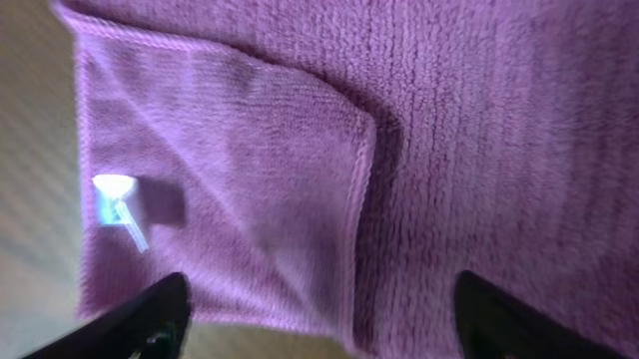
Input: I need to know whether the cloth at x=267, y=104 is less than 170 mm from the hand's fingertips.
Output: yes
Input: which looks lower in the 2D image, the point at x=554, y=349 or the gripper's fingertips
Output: the point at x=554, y=349
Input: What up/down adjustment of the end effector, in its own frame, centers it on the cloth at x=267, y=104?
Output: up 46 mm
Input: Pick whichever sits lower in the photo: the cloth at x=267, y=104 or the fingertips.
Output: the fingertips
